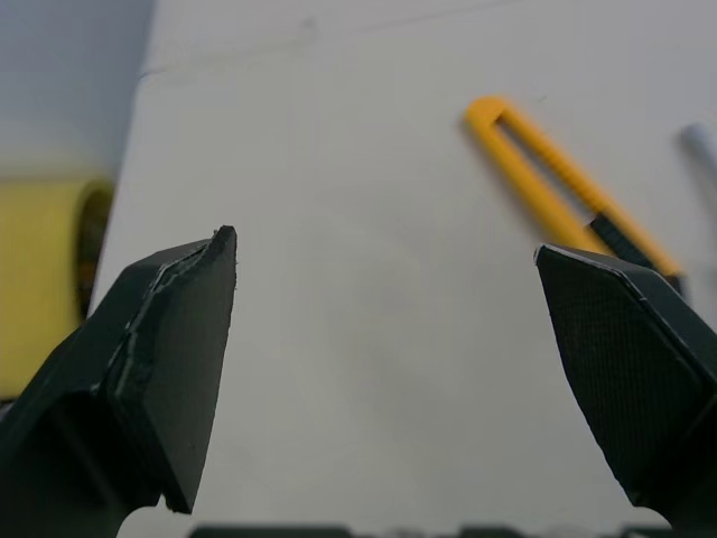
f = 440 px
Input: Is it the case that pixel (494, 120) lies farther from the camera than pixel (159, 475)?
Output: yes
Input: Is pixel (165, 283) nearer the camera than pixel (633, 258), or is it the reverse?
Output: Weighing pixel (165, 283) against pixel (633, 258) for camera distance, the nearer is pixel (165, 283).
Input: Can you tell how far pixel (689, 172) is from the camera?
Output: From the lens, pixel (689, 172) is about 22.6cm away.
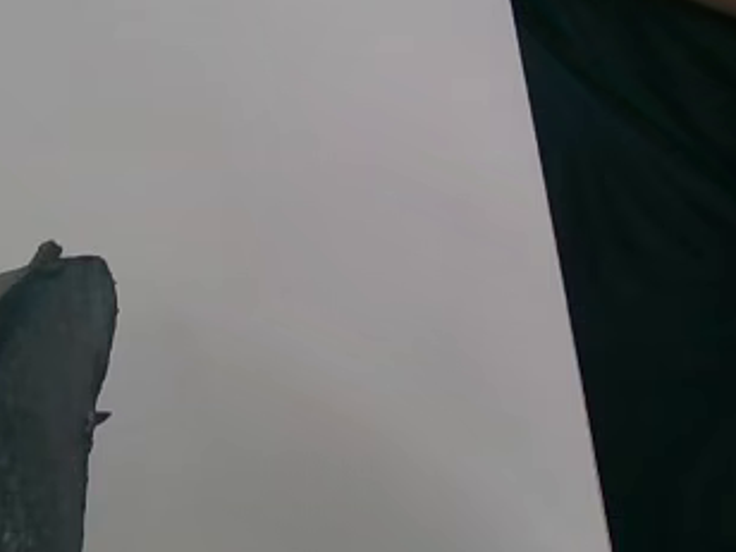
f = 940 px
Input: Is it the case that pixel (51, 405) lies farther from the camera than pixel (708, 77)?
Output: no
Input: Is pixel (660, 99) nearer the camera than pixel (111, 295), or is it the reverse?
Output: Weighing pixel (660, 99) against pixel (111, 295) for camera distance, the nearer is pixel (111, 295).
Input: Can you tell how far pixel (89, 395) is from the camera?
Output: From the lens, pixel (89, 395) is about 9.6cm away.
